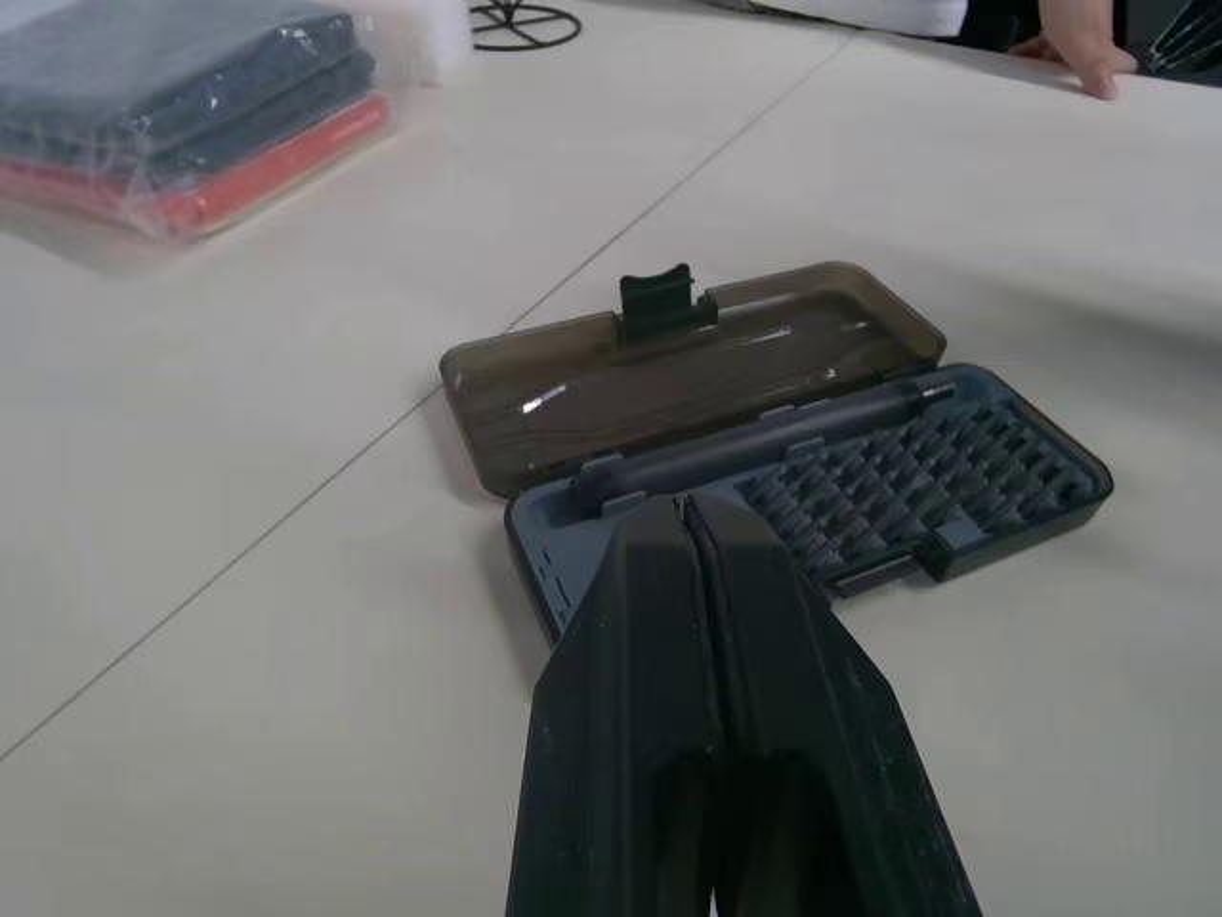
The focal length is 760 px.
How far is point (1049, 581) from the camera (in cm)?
24.2
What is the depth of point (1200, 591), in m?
0.239
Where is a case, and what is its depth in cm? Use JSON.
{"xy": [957, 449], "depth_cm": 26.3}
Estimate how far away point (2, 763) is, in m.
0.204
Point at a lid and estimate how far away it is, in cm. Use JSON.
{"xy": [558, 396], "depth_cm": 30.2}
